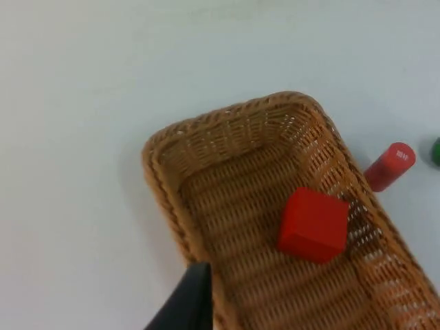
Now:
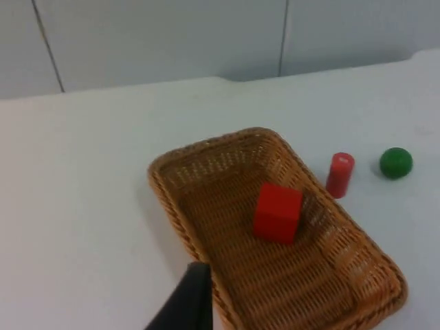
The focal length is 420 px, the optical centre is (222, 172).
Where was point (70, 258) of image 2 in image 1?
[35, 264]
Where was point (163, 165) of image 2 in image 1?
[165, 146]
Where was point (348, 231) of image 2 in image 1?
[402, 265]
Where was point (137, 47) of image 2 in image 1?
out of view
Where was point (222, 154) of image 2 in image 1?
[242, 126]
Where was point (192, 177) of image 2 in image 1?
[199, 156]
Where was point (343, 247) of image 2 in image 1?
[389, 279]
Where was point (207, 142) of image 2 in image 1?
[227, 111]
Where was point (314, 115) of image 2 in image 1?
[354, 60]
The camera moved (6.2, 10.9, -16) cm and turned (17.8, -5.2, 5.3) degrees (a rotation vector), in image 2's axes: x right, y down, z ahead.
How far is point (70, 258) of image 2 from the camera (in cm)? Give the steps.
In image 1: (35, 264)
Lens distortion: small
With the camera's turn undone = (35, 264) rotated by (-17.8, 5.2, -5.3) degrees = (74, 427)
Parallax in y = 427 - 258 = 169 px
Pixels from centre = 427 - 172 = 255 px
Depth = (focal length * move down - pixels from centre * move ahead) / parallax = (420 * 10.9 - 255 * (-16)) / 169 = (4578 - (-4080)) / 169 = 8658 / 169 = 51.2 cm
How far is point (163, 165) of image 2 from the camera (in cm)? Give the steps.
In image 1: (165, 146)
Lens distortion: small
With the camera's turn undone = (165, 146) rotated by (-17.8, 5.2, -5.3) degrees = (207, 282)
Parallax in y = 282 - 165 = 117 px
Pixels from centre = 282 - 172 = 110 px
Depth = (focal length * move down - pixels from centre * move ahead) / parallax = (420 * 10.9 - 110 * (-16)) / 117 = (4578 - (-1760)) / 117 = 6338 / 117 = 54.2 cm
